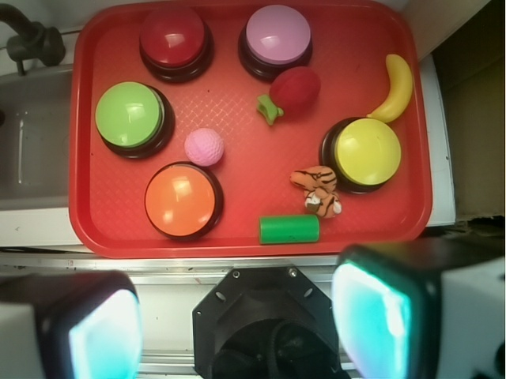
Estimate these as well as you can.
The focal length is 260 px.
To spot the red tray at (x=356, y=33) near the beginning of an edge-to-edge sweep of the photo, should the sweep begin at the right or left edge?
Answer: Right.
Which half of the photo, left or right, would you crop off to get rid of the part of the red tray at (x=356, y=33)?
Answer: Right.
